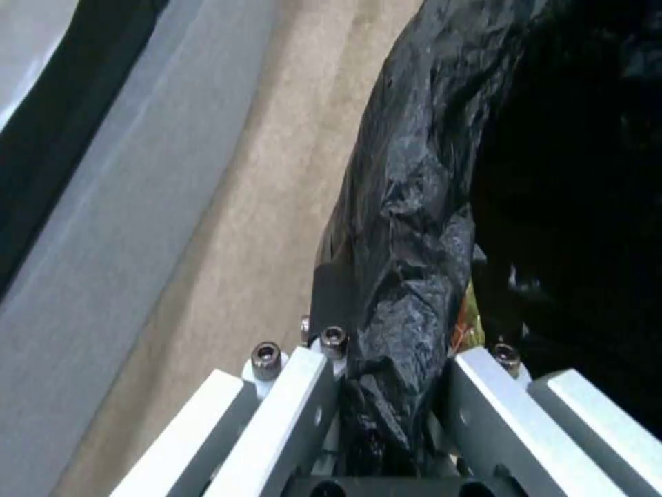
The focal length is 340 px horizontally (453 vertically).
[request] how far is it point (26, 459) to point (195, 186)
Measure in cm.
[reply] 28.8 centimetres
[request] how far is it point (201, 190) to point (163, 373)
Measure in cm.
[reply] 19.4 centimetres
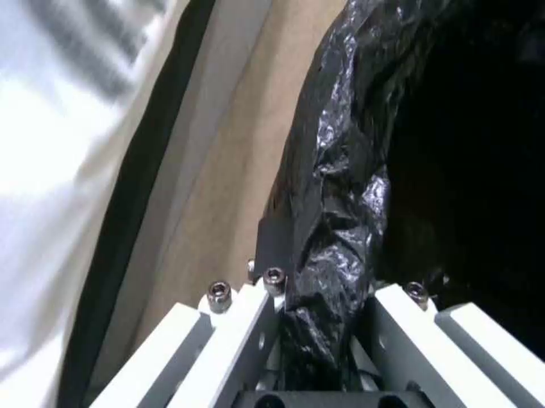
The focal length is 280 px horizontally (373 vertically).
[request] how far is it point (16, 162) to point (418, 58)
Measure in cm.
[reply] 22.7 centimetres
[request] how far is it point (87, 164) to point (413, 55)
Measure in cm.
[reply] 21.6 centimetres
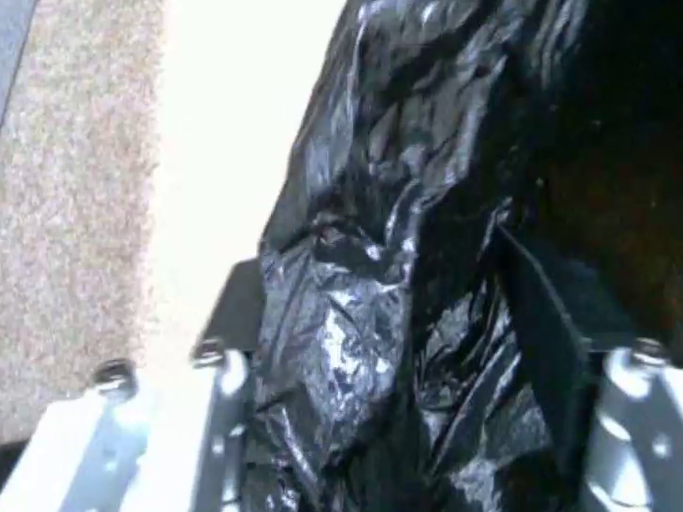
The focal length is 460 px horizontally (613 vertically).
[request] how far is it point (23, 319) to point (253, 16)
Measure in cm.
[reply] 26.9 centimetres
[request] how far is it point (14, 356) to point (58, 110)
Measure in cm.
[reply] 16.0 centimetres
